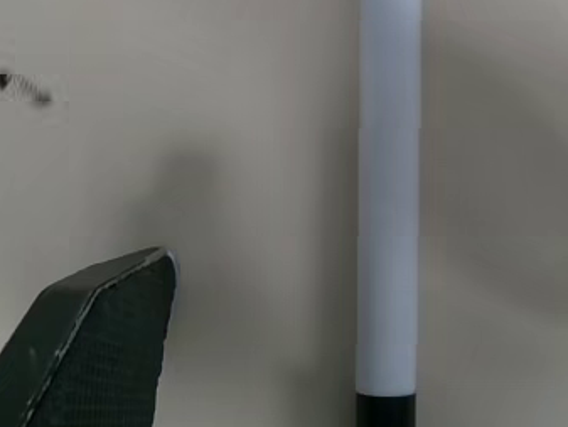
### Where along the depth axis is the white marker seen at (x=386, y=169), counting from the camera? [inches] Round it. Just the number.
4

### Let me check the distance from the surface at (x=140, y=176) to the surface at (x=159, y=335). [inches] Round it. Just the number.
1

### distance camera the surface at (x=491, y=59)
[inches] Round it. Just the number.
4

### The surface at (x=140, y=176): less than 1.9 in from camera?
no

### Compute the depth of the surface at (x=548, y=302) in camera coordinates. [inches] Round it. Just the number.
4

